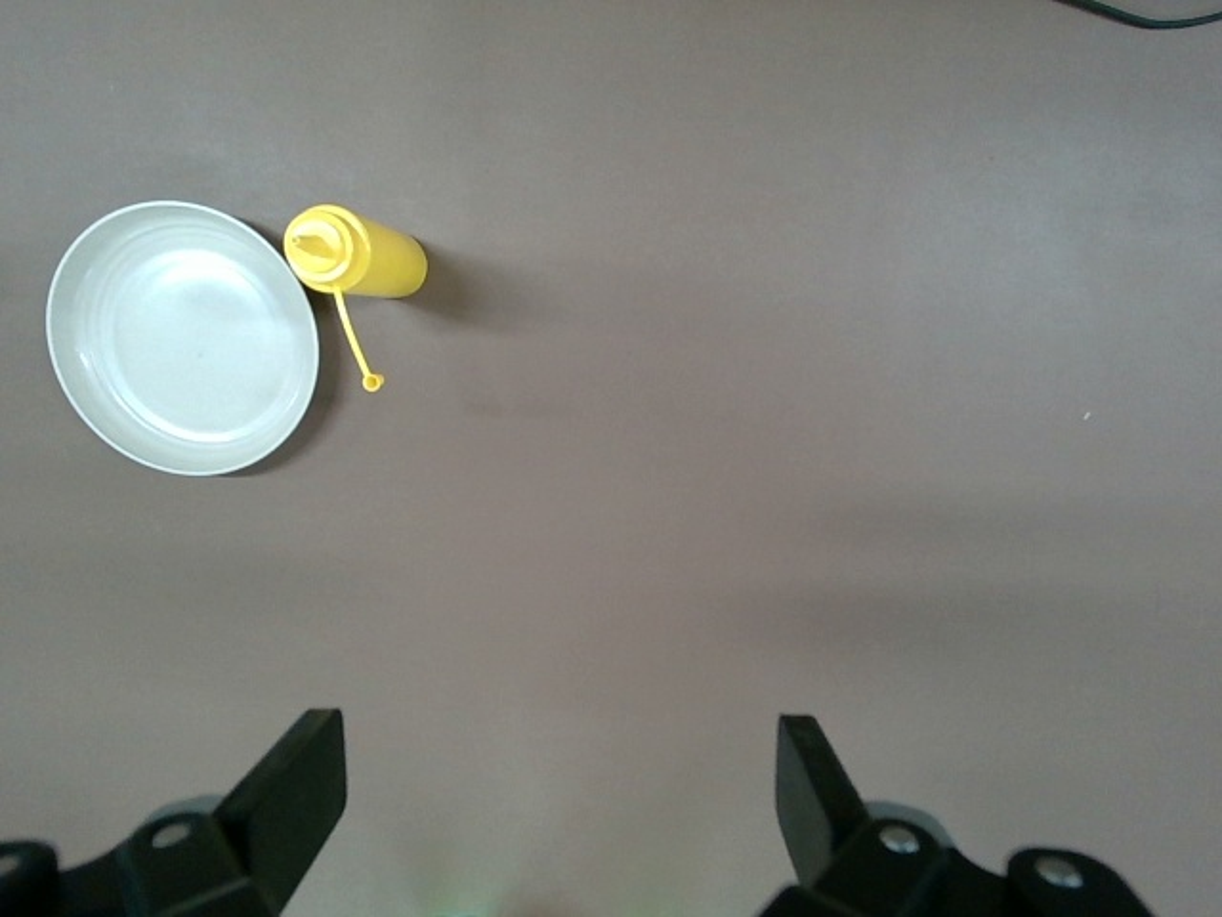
### Is the plate at pixel <180, 319> closer to the left or right edge of the photo?
left

### I want a half-size crop that includes the plate at pixel <180, 319>. Which half do I discard, left or right?
right

### Suppose a sheet of paper hides the photo's right half. Would most of the yellow plastic squeeze bottle at pixel <340, 253> be hidden?
no

